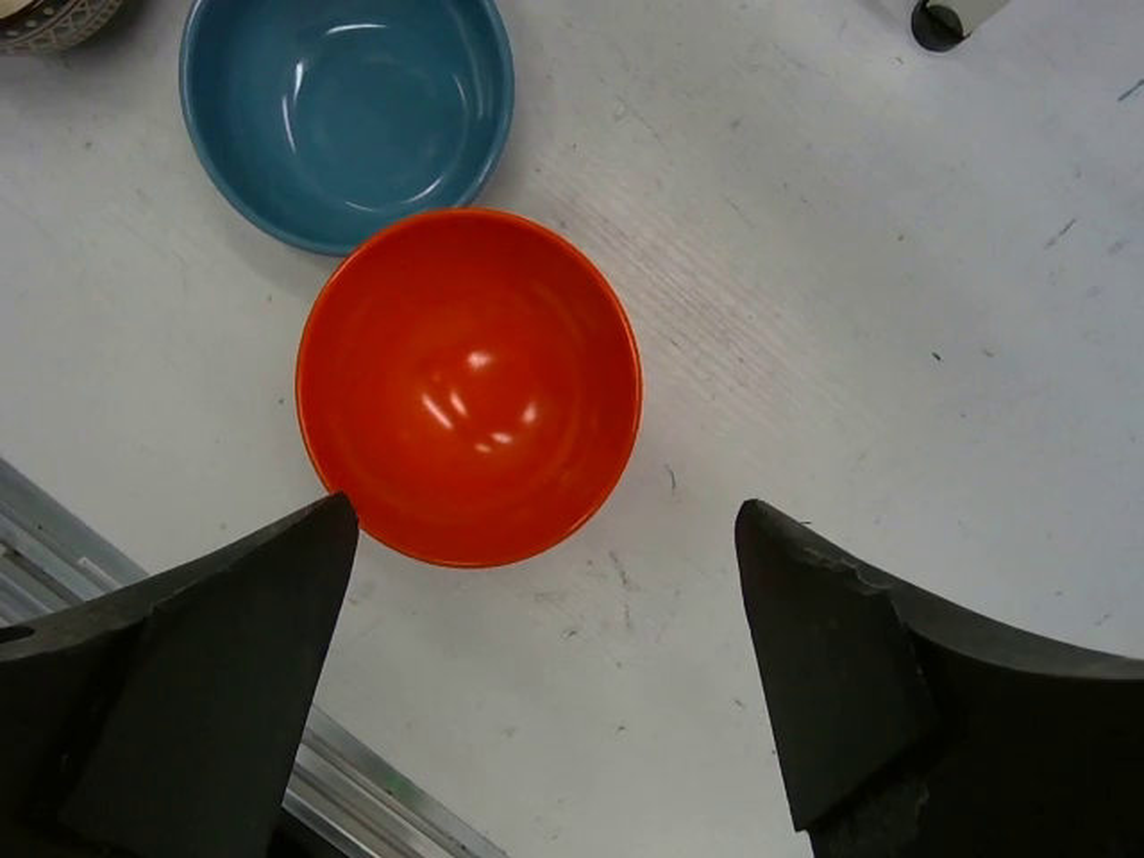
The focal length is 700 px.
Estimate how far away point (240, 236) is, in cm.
29.1
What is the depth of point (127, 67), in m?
0.282
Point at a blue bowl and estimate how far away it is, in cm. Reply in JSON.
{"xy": [344, 117], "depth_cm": 27.6}
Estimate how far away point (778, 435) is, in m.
0.299
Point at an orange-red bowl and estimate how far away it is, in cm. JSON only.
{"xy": [471, 385], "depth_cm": 26.4}
